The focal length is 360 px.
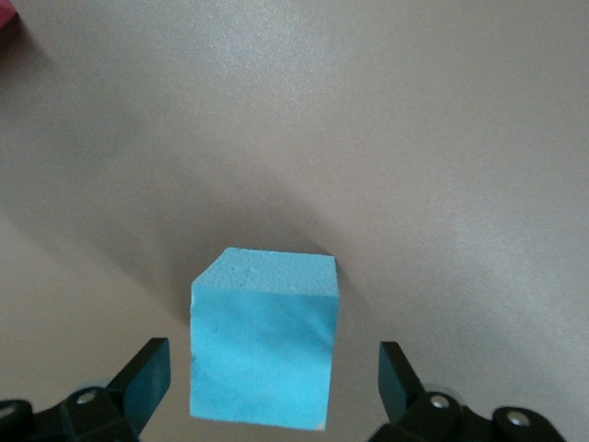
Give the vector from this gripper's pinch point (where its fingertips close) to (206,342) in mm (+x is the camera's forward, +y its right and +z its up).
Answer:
(-20, -27, 15)

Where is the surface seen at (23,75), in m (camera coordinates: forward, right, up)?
(0.188, -0.145, 0.079)

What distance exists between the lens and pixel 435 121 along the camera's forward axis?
178mm

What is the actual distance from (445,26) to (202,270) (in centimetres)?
17.7

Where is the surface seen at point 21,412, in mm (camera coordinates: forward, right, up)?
(97, -75, -51)

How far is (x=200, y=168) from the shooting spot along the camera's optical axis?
0.625 ft

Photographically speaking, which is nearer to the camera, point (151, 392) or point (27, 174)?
point (151, 392)

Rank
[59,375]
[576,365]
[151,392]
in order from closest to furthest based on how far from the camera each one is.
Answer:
[151,392], [576,365], [59,375]

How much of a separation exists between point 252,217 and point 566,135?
0.163m

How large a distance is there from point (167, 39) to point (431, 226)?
0.546 ft

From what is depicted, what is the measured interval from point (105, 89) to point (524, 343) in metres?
0.266

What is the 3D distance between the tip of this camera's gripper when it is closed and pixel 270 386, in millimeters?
18

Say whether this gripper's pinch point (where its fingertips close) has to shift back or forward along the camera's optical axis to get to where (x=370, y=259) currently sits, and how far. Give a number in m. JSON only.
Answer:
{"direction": "forward", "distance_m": 0.029}

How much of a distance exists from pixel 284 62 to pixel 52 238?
0.164 metres

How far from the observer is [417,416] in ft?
0.319

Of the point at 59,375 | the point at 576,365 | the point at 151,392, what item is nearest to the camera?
the point at 151,392

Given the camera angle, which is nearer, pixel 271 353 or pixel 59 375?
pixel 271 353

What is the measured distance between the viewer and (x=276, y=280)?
15.3cm

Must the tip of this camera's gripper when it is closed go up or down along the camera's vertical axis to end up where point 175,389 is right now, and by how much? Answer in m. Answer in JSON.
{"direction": "down", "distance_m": 0.039}

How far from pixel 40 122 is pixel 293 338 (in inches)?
7.00

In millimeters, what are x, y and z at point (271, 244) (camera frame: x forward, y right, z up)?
(196, -14, -11)

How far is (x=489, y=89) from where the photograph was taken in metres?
0.173

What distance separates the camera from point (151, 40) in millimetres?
180

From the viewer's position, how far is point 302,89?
0.589 feet

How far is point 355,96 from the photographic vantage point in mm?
178

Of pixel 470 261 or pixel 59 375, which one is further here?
pixel 59 375

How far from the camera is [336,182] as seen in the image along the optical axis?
0.187 m
